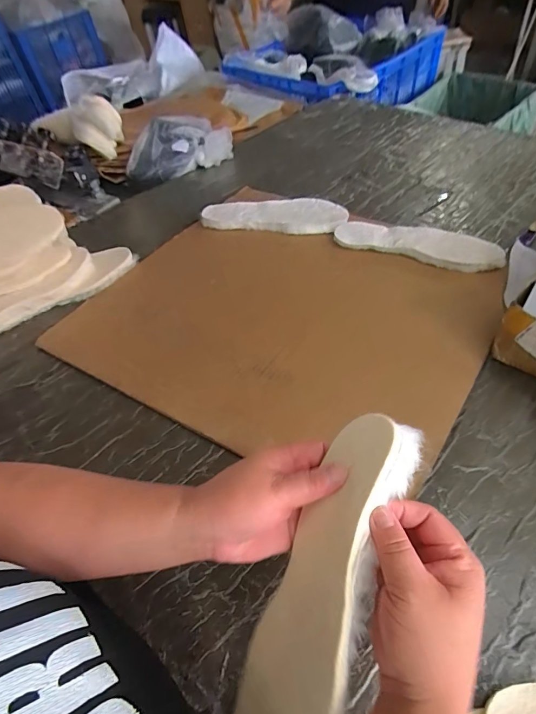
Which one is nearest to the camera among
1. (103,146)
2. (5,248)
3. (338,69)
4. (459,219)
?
(5,248)

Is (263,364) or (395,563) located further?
(263,364)

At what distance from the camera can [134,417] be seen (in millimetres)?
531

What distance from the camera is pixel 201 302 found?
0.667 metres

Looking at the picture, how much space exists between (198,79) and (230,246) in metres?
0.931

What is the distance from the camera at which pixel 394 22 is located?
1.576 m

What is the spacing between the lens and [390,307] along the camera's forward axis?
610 mm

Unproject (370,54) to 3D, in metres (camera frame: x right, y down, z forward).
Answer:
(0.366, -0.994, 1.517)

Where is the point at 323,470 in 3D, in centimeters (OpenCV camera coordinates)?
(4.1, 8.4, 26.8)

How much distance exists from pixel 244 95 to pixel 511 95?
0.878 metres

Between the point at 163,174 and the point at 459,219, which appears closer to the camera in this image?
the point at 459,219

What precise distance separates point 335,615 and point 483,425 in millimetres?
333

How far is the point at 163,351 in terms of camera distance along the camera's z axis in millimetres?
603

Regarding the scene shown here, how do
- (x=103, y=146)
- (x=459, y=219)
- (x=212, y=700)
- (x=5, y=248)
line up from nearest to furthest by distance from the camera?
(x=212, y=700) → (x=5, y=248) → (x=459, y=219) → (x=103, y=146)

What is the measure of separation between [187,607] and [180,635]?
24 mm

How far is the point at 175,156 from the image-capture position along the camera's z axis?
0.981 m

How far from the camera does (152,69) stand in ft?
5.005

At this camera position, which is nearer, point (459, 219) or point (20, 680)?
point (20, 680)

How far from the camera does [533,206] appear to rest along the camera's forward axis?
2.517ft

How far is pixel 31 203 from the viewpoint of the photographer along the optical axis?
729mm

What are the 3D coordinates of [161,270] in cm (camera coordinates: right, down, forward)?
(-17.9, -13.6, 74.3)

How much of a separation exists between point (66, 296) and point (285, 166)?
0.607 metres

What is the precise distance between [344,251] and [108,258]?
41.7 centimetres
